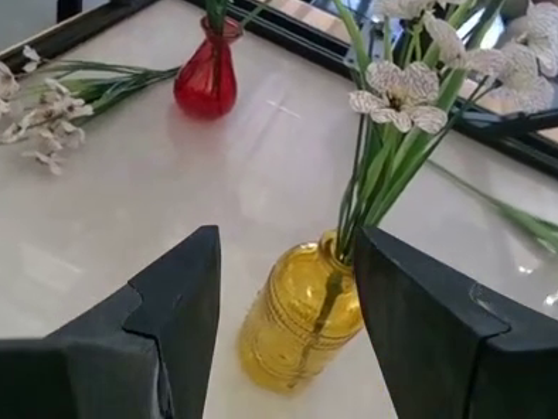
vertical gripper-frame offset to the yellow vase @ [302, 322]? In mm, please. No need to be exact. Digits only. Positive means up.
-119

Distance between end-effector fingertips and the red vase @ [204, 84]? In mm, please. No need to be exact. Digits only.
388

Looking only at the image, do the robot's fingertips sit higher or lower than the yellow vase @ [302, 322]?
Higher

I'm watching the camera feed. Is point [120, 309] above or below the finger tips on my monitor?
Below

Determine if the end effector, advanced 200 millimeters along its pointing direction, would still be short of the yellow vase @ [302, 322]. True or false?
False

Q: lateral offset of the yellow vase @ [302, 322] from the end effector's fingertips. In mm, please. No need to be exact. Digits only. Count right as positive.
23

